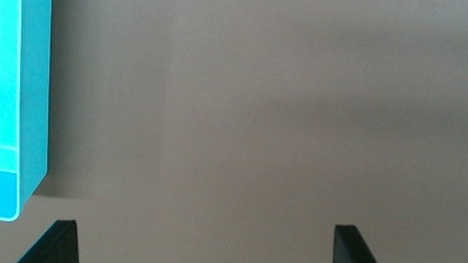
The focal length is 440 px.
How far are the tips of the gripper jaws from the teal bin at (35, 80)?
17.0 inches.
